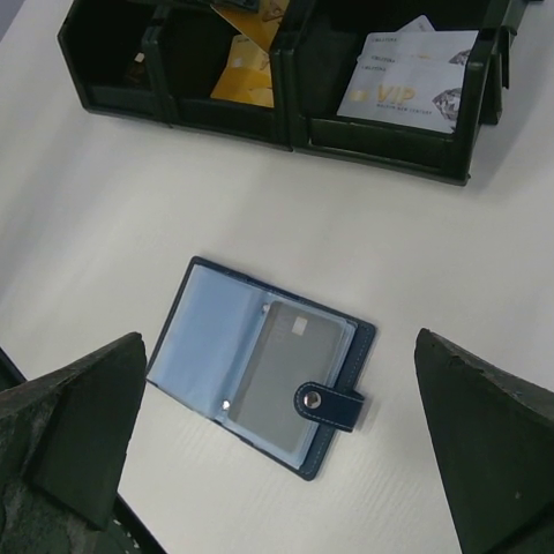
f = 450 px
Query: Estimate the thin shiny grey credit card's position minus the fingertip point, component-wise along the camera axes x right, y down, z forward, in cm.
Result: (0.6, 2.3, 14.7)
